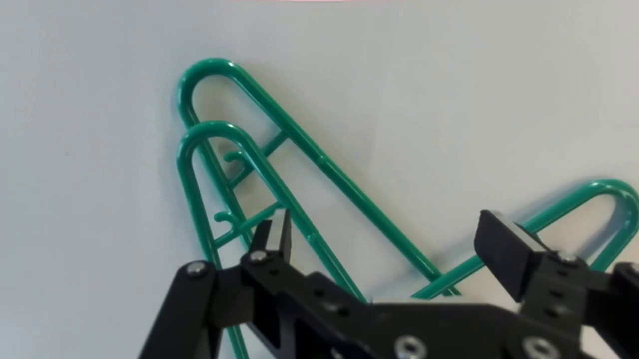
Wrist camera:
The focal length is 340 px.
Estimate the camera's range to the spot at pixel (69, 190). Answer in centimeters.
21.9
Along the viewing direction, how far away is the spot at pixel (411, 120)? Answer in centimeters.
19.8
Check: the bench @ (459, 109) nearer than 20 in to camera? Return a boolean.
true
